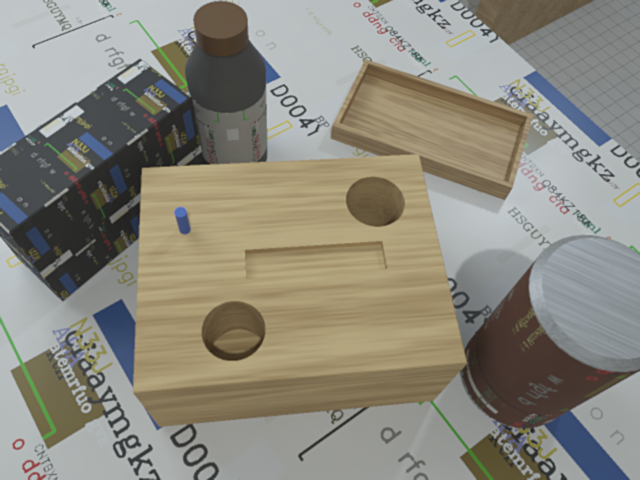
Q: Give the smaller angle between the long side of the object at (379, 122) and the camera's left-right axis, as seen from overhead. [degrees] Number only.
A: 22
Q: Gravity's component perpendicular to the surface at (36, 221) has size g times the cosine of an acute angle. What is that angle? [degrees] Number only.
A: 90
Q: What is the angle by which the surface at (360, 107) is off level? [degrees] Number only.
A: 0
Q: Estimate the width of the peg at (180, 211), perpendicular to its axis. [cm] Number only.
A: 0.6
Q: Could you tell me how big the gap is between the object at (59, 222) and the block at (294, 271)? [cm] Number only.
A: 0.8
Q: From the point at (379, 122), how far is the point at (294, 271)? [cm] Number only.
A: 18.4
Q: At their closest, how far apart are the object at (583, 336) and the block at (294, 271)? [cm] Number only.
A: 1.9
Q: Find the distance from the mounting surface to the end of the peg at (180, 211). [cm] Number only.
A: 1.8
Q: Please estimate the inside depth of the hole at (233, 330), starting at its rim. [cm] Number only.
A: 4.1
